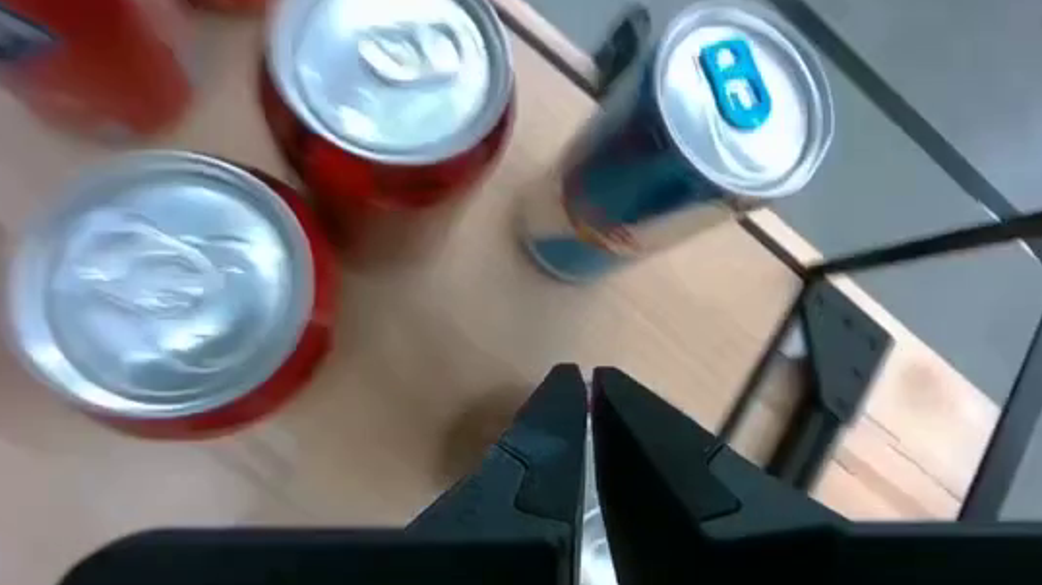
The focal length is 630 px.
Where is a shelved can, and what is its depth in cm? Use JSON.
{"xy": [386, 86], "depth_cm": 14.4}
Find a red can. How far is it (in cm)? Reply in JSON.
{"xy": [64, 16], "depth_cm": 16.2}
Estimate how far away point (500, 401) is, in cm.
26.5
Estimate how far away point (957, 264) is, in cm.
150.8
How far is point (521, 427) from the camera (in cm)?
8.0
